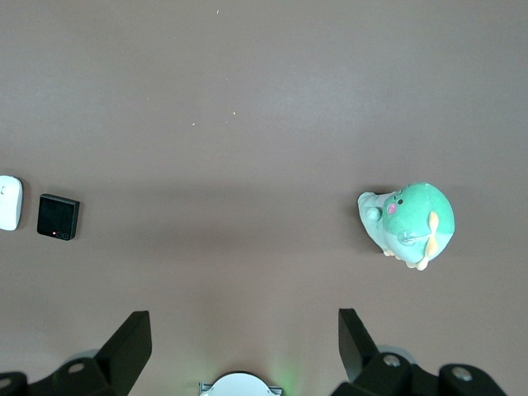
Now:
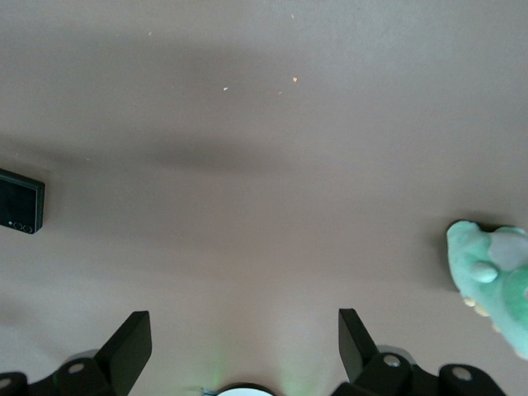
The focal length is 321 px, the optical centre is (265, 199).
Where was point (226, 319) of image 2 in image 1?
[212, 303]
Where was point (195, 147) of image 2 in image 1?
[178, 163]
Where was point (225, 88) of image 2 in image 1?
[193, 124]
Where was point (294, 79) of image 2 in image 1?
[234, 113]
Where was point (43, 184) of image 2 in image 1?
[78, 202]
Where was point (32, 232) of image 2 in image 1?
[68, 238]
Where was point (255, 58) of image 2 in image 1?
[209, 104]
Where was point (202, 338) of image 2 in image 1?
[195, 325]
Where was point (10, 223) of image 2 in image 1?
[54, 233]
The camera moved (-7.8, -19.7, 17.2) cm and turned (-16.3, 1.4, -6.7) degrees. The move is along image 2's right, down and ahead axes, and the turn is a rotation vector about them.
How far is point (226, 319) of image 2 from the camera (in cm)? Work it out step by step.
Match in image 1: (212, 303)
Lens distortion: small
Corrected for the turn = (212, 303) rotated by (16.3, -1.4, 6.7) degrees = (200, 202)
Disparity in y = 202 − 319 = -117 px
Pixels from centre = 202 − 199 = 3 px
Depth = (focal length × move down − pixels from centre × move ahead) / disparity = (321 × (-19.7) − 3 × 17.2) / (-117) = (-6323.7 − 51.6) / (-117) = -6375.3 / (-117) = 54.5 cm
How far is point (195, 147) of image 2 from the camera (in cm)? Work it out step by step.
Match in image 1: (178, 163)
Lens distortion: small
Corrected for the turn = (178, 163) rotated by (16.3, -1.4, 6.7) degrees = (173, 53)
Disparity in y = 53 − 147 = -94 px
Pixels from centre = 53 − 199 = -146 px
Depth = (focal length × move down − pixels from centre × move ahead) / disparity = (321 × (-19.7) − (-146) × 17.2) / (-94) = (-6323.7 − (-2511.2)) / (-94) = -3812.5 / (-94) = 40.6 cm
